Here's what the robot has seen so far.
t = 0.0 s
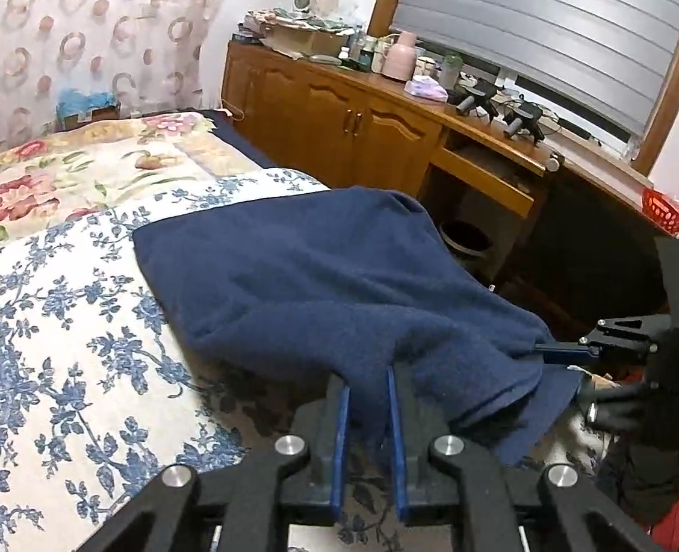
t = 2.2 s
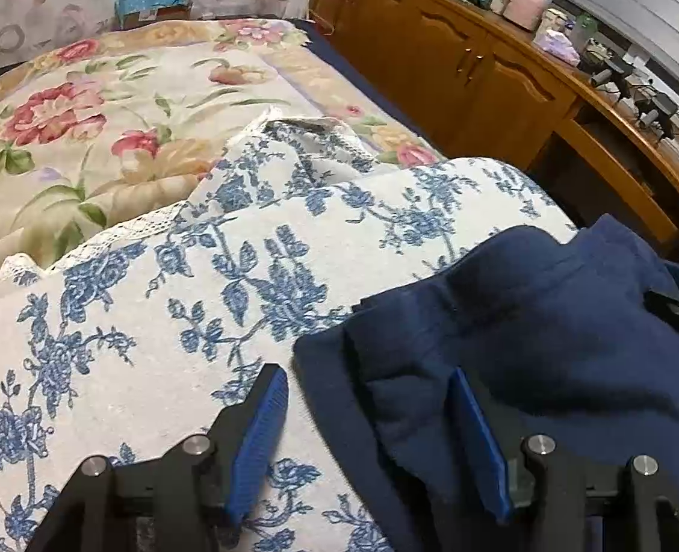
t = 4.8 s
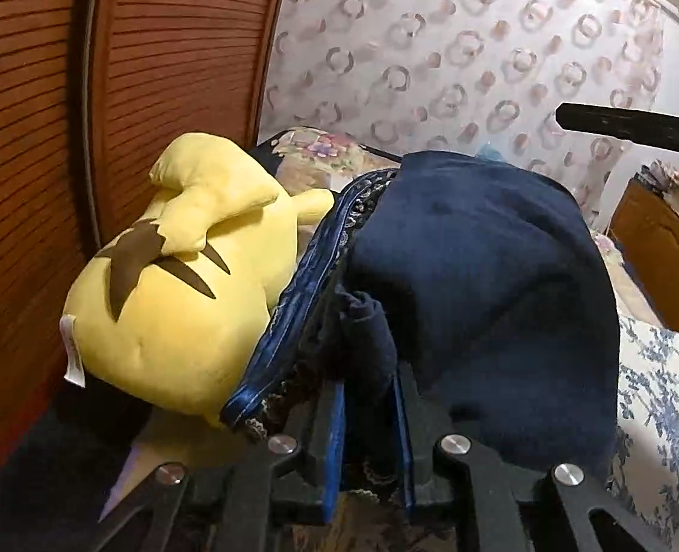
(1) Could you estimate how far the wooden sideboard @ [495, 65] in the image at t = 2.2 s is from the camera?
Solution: That's 1016 mm.
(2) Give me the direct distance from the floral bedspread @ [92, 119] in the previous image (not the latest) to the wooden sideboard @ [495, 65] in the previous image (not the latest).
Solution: It's about 1180 mm.
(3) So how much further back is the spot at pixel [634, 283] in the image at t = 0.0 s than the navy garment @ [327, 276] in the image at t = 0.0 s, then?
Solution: 388 mm farther.
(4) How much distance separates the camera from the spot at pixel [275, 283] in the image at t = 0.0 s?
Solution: Close to 246 mm.
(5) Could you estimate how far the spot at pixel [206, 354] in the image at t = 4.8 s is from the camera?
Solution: Roughly 314 mm from the viewpoint.
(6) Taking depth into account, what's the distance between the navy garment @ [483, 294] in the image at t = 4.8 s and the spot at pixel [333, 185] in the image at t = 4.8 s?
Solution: approx 951 mm
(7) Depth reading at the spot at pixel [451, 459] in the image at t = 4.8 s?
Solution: About 68 mm.
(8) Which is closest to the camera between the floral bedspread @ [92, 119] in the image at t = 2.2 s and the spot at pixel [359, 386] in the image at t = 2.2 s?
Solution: The spot at pixel [359, 386] in the image at t = 2.2 s is closer.
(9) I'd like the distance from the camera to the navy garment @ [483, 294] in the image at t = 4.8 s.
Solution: 142 mm.
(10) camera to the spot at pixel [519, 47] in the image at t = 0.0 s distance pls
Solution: The spot at pixel [519, 47] in the image at t = 0.0 s sits about 1250 mm away.
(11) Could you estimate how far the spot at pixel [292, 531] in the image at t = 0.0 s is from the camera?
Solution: Around 163 mm.
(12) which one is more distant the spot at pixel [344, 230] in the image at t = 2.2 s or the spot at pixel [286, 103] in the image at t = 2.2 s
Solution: Farther: the spot at pixel [286, 103] in the image at t = 2.2 s
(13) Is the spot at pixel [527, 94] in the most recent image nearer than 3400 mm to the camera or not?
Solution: yes
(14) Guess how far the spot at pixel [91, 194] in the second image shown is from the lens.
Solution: Somewhere near 478 mm.
